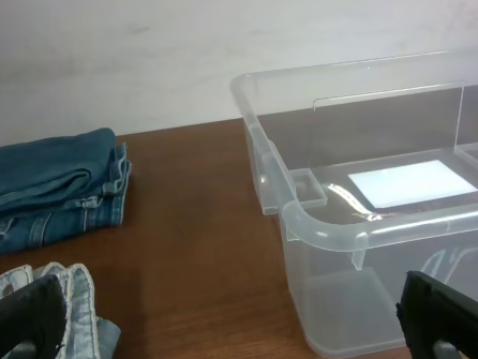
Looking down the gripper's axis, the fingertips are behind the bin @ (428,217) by 70 mm.
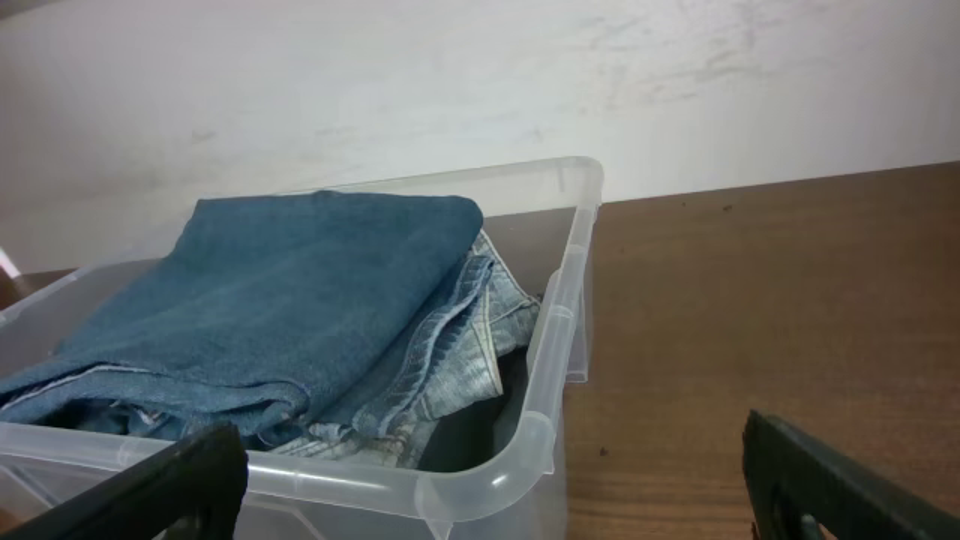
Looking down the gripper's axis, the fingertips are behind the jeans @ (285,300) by 175 mm.
